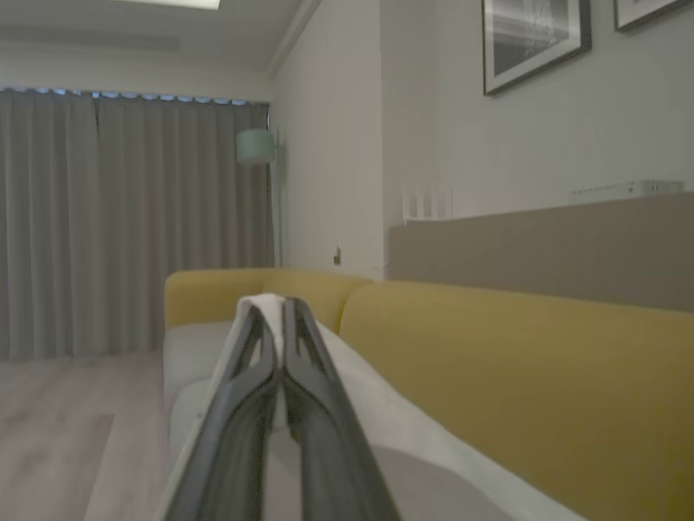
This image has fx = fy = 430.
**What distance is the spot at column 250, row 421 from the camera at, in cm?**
About 7.0 centimeters.

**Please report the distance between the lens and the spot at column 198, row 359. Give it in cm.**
About 164.8 centimeters.

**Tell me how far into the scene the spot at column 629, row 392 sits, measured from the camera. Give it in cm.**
About 64.1 centimeters.

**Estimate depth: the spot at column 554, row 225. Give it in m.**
About 1.146 meters.

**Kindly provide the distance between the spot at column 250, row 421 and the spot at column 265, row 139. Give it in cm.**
About 322.9 centimeters.

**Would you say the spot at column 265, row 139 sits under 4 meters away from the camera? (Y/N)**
Y.

